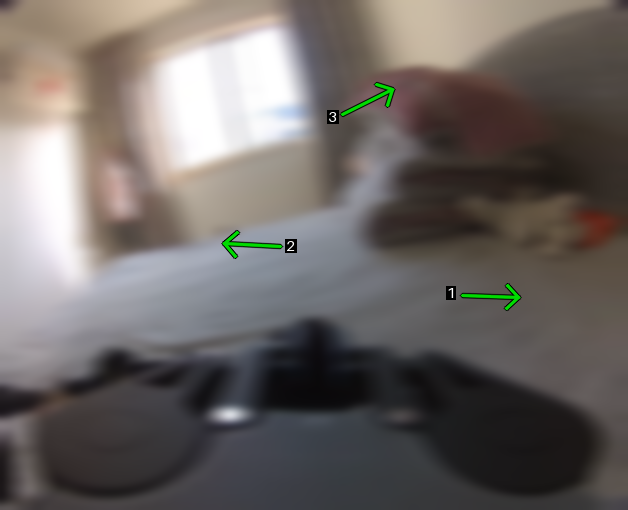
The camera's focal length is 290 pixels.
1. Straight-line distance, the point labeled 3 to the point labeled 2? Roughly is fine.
99 cm.
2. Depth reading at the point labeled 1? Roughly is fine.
40 cm.
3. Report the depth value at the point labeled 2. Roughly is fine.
133 cm.
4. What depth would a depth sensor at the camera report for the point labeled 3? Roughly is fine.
69 cm.
